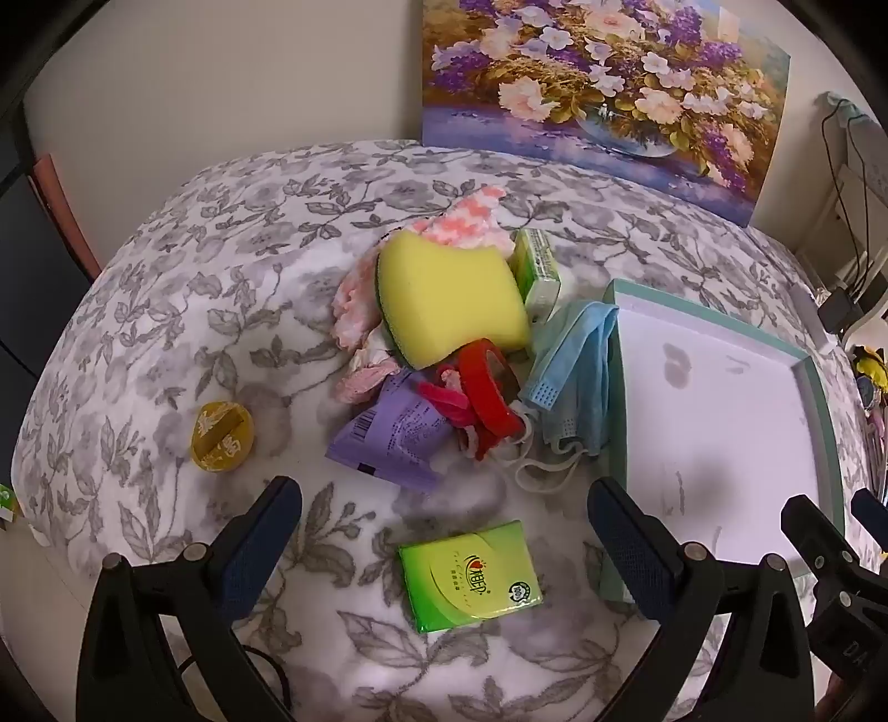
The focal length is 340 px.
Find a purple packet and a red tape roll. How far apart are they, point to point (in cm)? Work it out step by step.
Purple packet: at (389, 442), depth ≈ 17.4 cm
Red tape roll: at (488, 379), depth ≈ 17.6 cm
Offset in the image plane ≈ 6.1 cm
Depth offset = 17.6 - 17.4 = 0.2 cm
Total distance = √(offset in the image plane² + depth offset²) = √(6.1² + 0.2²) = 6.1 cm
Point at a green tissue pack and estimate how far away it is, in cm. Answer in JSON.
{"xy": [467, 577], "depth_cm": 14.4}
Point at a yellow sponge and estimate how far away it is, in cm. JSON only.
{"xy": [442, 296], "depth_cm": 17.6}
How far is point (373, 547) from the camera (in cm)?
17.2
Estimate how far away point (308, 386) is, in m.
0.224
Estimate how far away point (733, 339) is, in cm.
24.0
